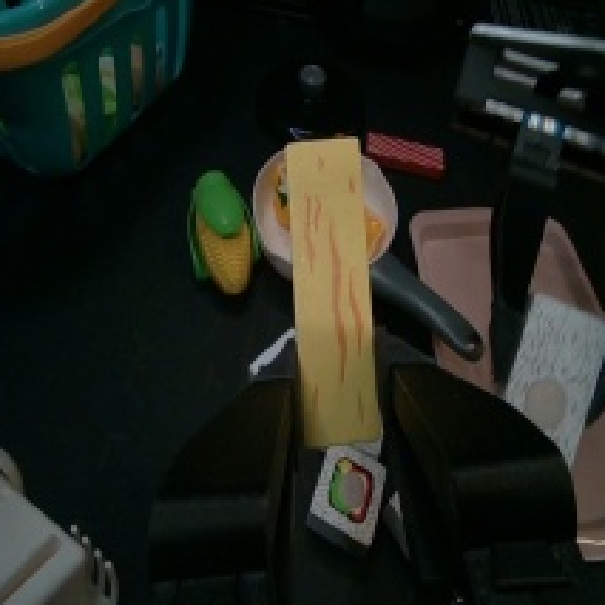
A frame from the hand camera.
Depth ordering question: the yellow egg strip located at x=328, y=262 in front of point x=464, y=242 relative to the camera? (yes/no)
yes
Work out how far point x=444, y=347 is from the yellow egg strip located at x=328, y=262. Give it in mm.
Roughly 236 millimeters in a straight line.
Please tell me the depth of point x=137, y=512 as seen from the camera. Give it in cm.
Estimated at 28.5 centimeters.
